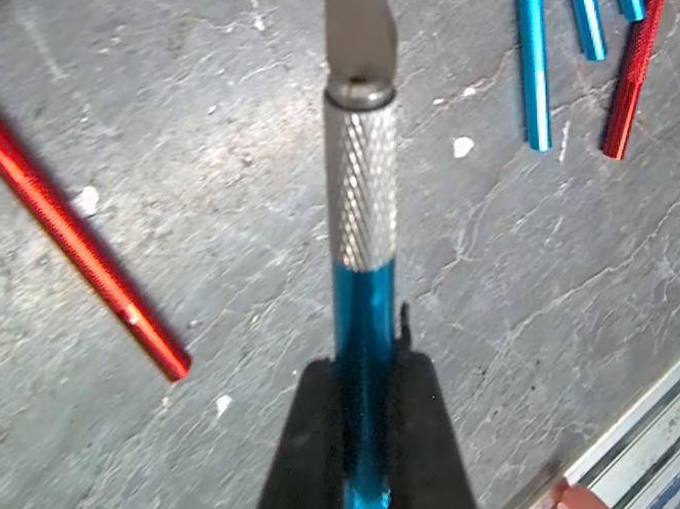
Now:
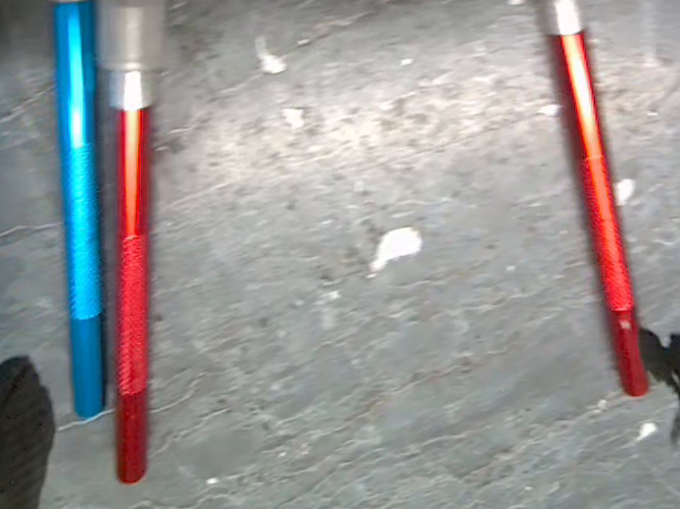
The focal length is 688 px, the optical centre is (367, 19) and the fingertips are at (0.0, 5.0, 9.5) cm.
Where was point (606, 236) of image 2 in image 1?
[79, 251]
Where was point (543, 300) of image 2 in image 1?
[54, 334]
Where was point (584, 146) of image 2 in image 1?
[12, 177]
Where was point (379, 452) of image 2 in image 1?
out of view
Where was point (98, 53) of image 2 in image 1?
out of view
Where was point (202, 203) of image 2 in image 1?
out of view
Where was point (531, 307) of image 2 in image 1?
[43, 346]
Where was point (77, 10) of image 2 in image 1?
out of view
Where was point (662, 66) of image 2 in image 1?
[72, 74]
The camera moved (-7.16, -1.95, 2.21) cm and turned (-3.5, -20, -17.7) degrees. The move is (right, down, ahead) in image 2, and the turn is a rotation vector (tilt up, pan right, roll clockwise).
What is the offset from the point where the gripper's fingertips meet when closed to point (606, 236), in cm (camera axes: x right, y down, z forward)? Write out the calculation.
In image 1: (79, 251)
Lens distortion: small
With the camera's turn undone = (79, 251) rotated by (3.5, 20, 17.7) degrees = (290, 134)
Shift in x = 290 - 606 = -316 px
Pixels from centre = 290 - 367 = -77 px
Depth = (focal length * move right - pixels from centre * move ahead) / shift = (688 * (-7.16) - (-77) * 2.21) / (-316) = (-4926.08 - (-170.17)) / (-316) = -4755.91 / (-316) = 15.1 cm
Right of the camera: about 5.3 cm
Down from the camera: about 4.5 cm
Offset = (right, down, depth) - fingertips = (5.3, 4.5, 15.1) - (0.0, 5.0, 9.5) = (5.3, -0.5, 5.6) cm
Between the fingers? no
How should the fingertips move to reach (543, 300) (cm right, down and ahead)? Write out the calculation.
In image 1: (54, 334)
Lens distortion: small
With the camera's turn undone = (54, 334) rotated by (3.5, 20, 17.7) degrees = (251, 194)
Shift in x = 251 - 543 = -292 px
Pixels from centre = 251 - 367 = -116 px
Depth = (focal length * move right - pixels from centre * move ahead) / shift = (688 * (-7.16) - (-116) * 2.21) / (-292) = (-4926.08 - (-256.36)) / (-292) = -4669.72 / (-292) = 16.0 cm
Right of the camera: about 4.1 cm
Down from the camera: about 6.1 cm
Offset = (right, down, depth) - fingertips = (4.1, 6.1, 16.0) - (0.0, 5.0, 9.5) = (4.1, 1.1, 6.5) cm
Between the fingers? no
